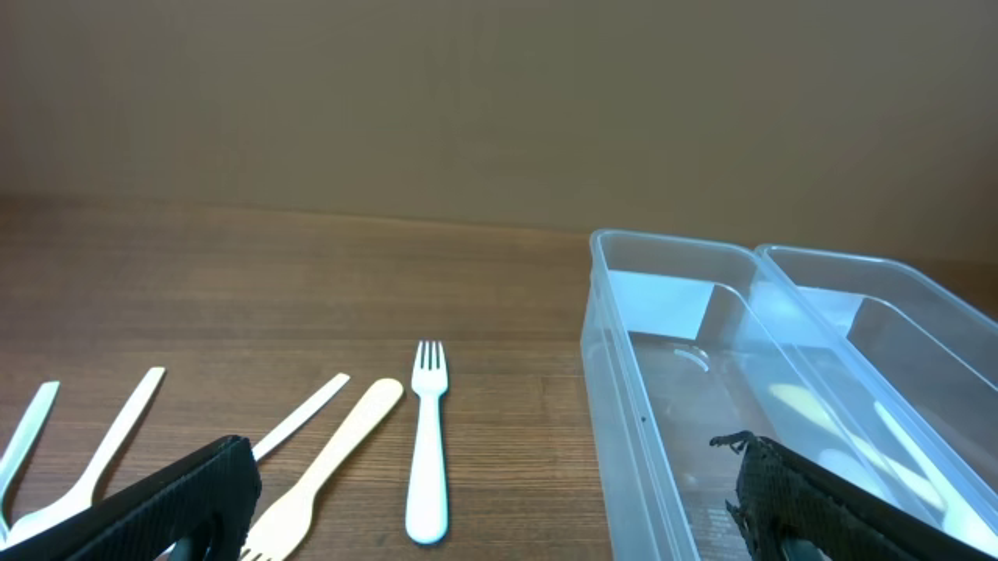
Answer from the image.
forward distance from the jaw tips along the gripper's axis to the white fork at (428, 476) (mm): 142
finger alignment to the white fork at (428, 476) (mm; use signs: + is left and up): [+42, -157]
